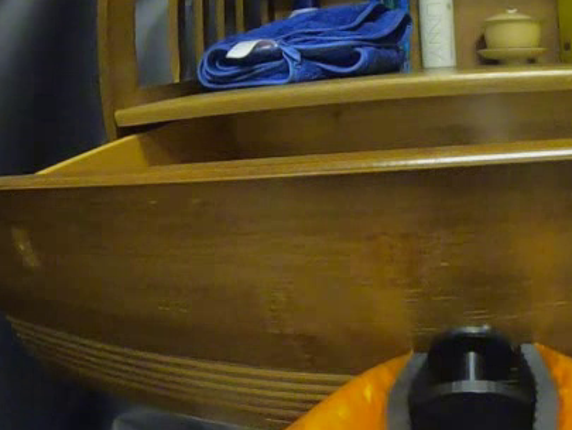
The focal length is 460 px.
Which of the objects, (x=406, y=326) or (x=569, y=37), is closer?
(x=406, y=326)

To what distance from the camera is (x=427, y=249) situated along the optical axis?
0.137 meters

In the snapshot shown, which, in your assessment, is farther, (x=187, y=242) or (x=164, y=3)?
(x=164, y=3)

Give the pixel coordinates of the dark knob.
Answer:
(469, 369)

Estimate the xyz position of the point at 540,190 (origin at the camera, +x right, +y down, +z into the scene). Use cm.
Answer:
(7.3, -0.8, 11.9)

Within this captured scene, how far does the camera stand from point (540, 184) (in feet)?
0.387

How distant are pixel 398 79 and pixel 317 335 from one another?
19.8 centimetres

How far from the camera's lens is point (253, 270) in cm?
16.1

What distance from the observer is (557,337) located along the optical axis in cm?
13.4

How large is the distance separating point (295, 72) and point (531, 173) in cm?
30.1

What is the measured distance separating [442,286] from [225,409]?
12.0cm

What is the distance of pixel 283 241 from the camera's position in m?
0.152

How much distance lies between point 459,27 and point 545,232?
52.6 cm

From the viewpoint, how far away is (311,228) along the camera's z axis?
147mm

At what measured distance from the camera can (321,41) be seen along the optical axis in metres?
0.377

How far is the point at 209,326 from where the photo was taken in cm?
17.8

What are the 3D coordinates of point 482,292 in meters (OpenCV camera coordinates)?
(0.061, 0.029, 0.136)

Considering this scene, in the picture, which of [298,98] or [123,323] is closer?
[123,323]
